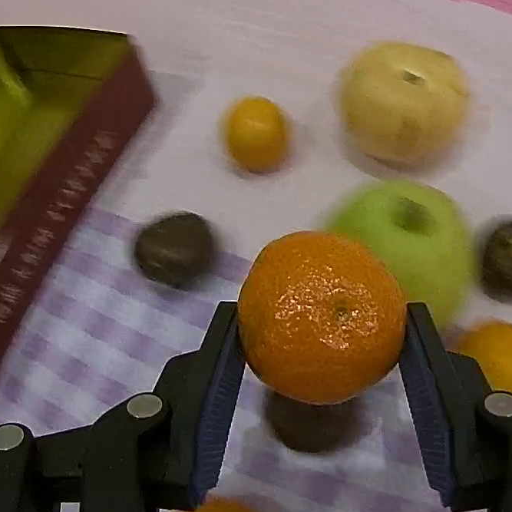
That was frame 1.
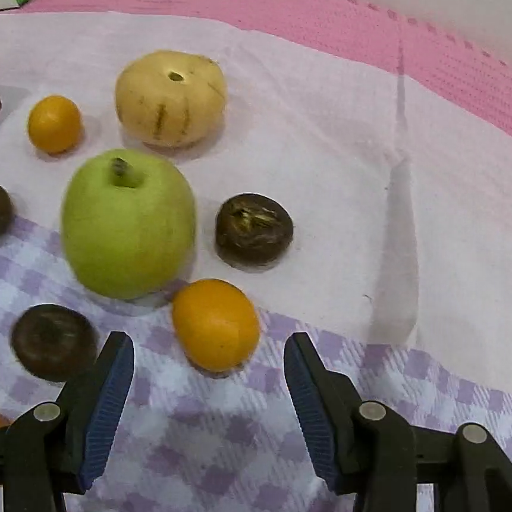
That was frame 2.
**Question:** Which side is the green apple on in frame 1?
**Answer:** Right

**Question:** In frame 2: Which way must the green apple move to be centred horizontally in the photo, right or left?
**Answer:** Right

